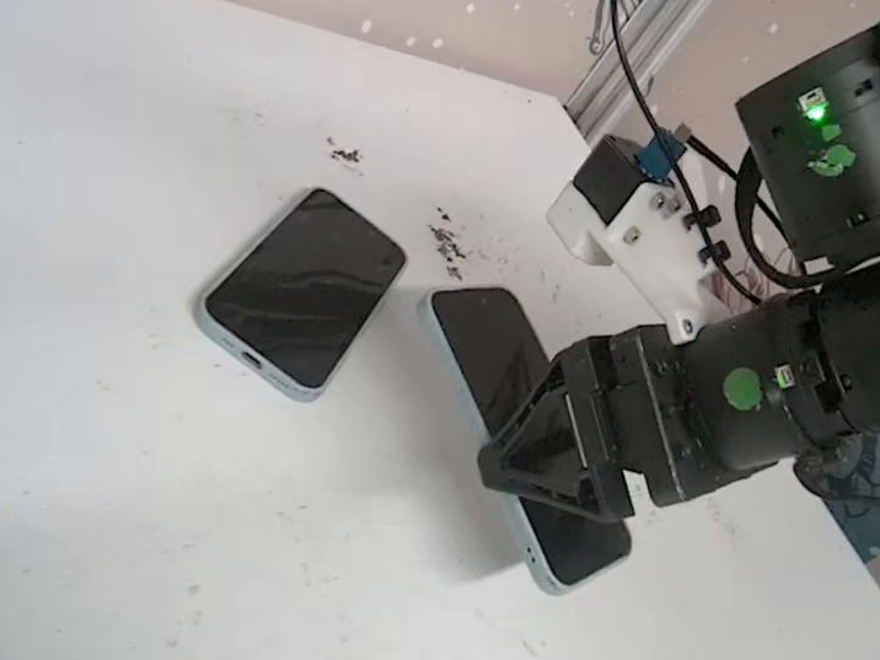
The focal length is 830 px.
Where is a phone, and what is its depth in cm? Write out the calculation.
Position in the image: (296, 296)
Endpoints: (251, 250), (359, 331)
Size in the image = √((359 - 251)² + (331 - 250)²) = 135 px
Real size ≈ 7.1 cm
Depth = focal length · real size / size in the image = 830 · 7.1 / 135 = 43.7 cm
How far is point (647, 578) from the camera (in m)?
0.499
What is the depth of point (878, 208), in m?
0.266
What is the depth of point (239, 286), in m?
0.428
